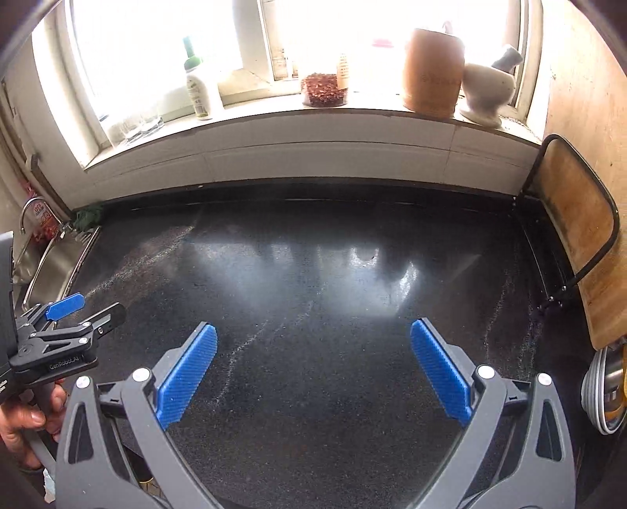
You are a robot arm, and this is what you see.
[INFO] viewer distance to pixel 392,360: 27.2 cm.
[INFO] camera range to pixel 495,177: 34.6 cm.
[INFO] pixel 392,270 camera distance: 34.7 cm.
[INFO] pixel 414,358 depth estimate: 26.9 cm.
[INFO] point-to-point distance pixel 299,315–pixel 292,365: 7.1 cm.
